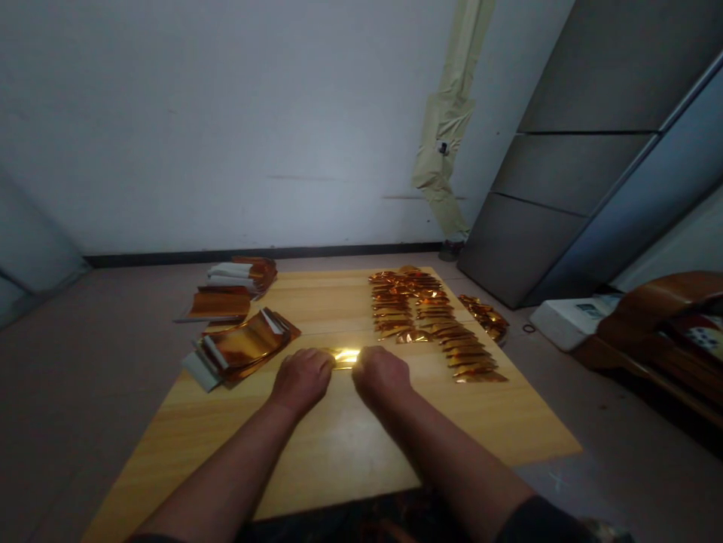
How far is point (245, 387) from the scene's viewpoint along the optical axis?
0.399 meters

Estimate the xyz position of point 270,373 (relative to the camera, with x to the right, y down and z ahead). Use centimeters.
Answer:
(-15.7, 23.4, 42.6)

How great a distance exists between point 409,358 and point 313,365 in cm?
18.4

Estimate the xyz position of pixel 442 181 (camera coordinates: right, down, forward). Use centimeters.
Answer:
(53.8, -78.7, 152.4)

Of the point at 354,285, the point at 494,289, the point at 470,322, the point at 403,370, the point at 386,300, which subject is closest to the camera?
the point at 403,370

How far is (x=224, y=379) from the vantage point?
1.291 feet

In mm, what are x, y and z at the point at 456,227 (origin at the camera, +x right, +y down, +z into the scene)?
(767, -468, 1858)

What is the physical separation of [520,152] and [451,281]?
0.984 metres

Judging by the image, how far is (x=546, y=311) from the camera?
1.107m

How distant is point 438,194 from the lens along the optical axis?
5.236ft

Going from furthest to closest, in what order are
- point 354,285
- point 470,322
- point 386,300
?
point 354,285
point 386,300
point 470,322

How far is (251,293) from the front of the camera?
58.7cm

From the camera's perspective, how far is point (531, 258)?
1.166 metres

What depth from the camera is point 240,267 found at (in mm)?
584

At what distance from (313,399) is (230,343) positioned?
20.8 cm

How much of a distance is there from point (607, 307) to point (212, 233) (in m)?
2.235

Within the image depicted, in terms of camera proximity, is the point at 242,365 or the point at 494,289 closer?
the point at 242,365

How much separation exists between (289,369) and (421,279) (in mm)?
448

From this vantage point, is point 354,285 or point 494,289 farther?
point 494,289

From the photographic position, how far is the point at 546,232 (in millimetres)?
1071

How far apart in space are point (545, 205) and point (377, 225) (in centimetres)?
101.7

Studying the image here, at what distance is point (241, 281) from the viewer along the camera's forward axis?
0.575 m
